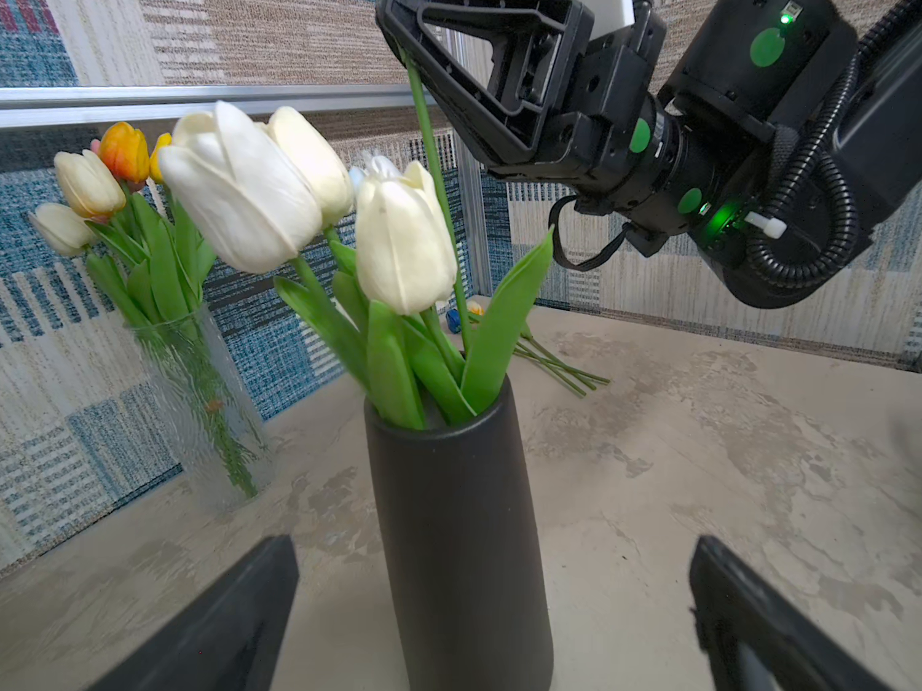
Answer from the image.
With pixel x increasing to the right, is the yellow-headed tulip at (124, 141)'s x-coordinate minus the image centre's x negative or positive?
negative

To move the view from the black vase over to the yellow-headed tulip at (124, 141), should the frame pan left or right?
left

Does moving the black vase a short way to the left in the image take it farther from the white tulip at (247, 198)?
no

Lowering the maximum range of a depth filter until one of the black vase or the yellow-headed tulip at (124, 141) is dropped, which goes first?
the yellow-headed tulip

If the gripper moved a little to the right in this view, would it get closer to the white tulip at (247, 198)?
no

